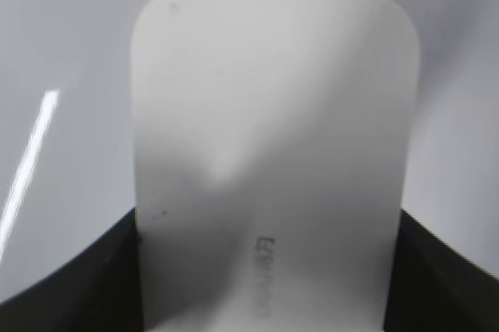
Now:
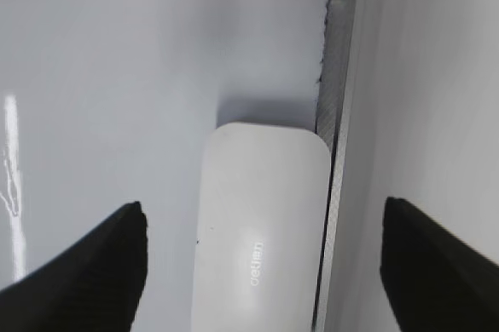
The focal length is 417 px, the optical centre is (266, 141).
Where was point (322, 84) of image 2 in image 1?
out of view
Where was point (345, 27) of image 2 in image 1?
out of view
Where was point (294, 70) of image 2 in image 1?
out of view
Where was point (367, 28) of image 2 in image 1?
out of view
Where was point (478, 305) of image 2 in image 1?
on the gripper
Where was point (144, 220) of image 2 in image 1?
on the gripper
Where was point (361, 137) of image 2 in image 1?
out of view
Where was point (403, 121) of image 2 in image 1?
out of view
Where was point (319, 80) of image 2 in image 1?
out of view
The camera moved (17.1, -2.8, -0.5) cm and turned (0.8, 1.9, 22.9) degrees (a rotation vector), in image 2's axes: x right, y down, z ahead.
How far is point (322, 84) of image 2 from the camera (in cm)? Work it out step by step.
In image 1: out of view, so can't triangulate
Depth by eye ≈ 22.1 cm
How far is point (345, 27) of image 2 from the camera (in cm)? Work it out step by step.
In image 1: out of view, so can't triangulate
Depth by eye ≈ 21.5 cm
